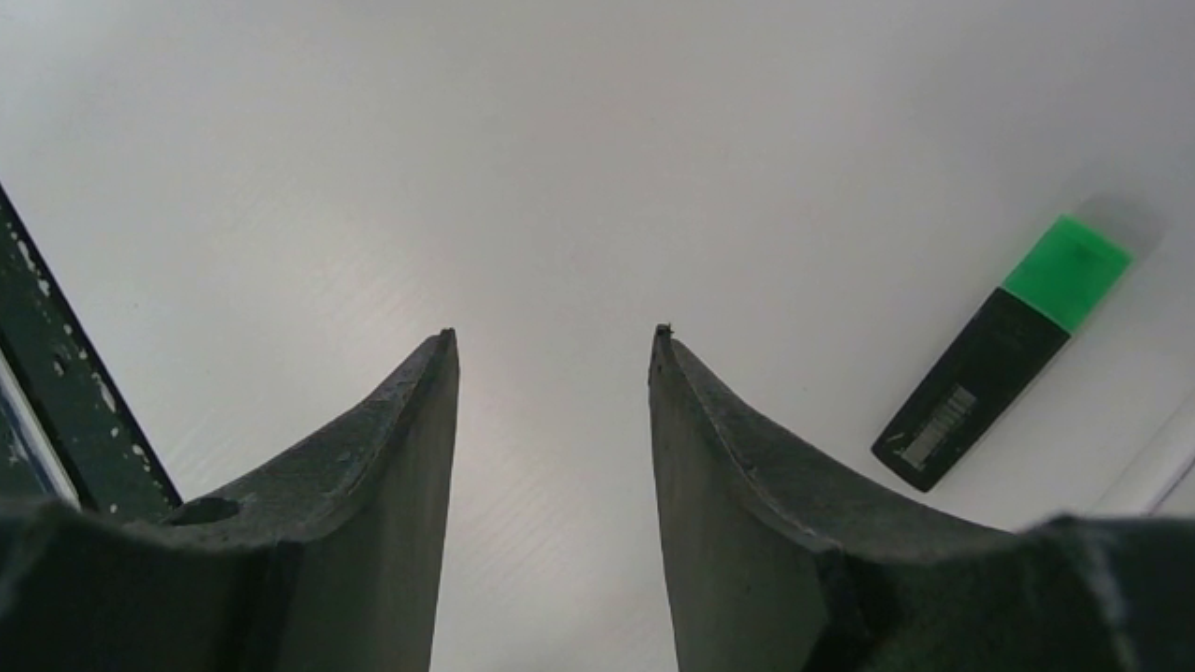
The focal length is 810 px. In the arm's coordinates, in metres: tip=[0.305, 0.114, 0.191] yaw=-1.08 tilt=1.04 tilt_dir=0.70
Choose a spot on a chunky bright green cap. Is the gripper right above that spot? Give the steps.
Chunky bright green cap: at (1072, 266)
Where the gripper would land: (708, 355)
Gap right in the image ≈ 0.124 m
Gap up in the image ≈ 0.029 m
Image right, in the arm's axes = (cos(yaw), sin(yaw)) = (cos(-1.08), sin(-1.08)) = (0.471, -0.882)
Image up, in the arm's axes = (-sin(yaw), cos(yaw)) = (0.882, 0.471)
Move = gap right * image right + gap up * image up = 0.124 * (0.471, -0.882) + 0.029 * (0.882, 0.471) = (0.084, -0.096) m
New position = tip + move = (0.305, 0.114) + (0.084, -0.096) = (0.389, 0.018) m
Length of the move = sqrt(0.084^2 + (-0.096)^2) = 0.128 m
Lined up (within 0.02 m)? 0.128 >= 0.02, so no
